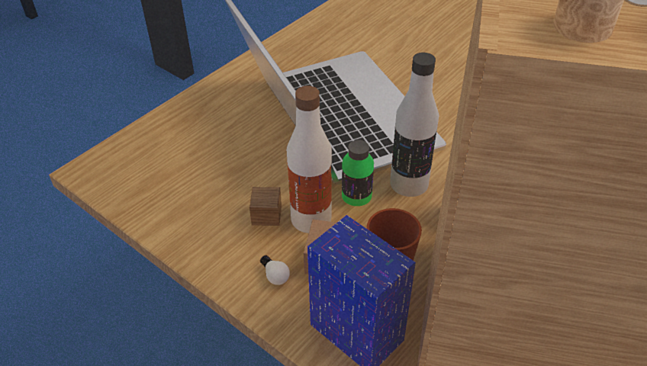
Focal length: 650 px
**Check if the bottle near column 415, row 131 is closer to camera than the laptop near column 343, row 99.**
yes

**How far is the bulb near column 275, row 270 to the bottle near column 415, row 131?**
271 mm

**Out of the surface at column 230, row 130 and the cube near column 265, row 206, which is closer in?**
the cube near column 265, row 206

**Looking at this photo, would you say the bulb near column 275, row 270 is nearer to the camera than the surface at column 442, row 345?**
no

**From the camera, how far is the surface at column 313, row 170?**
863 mm

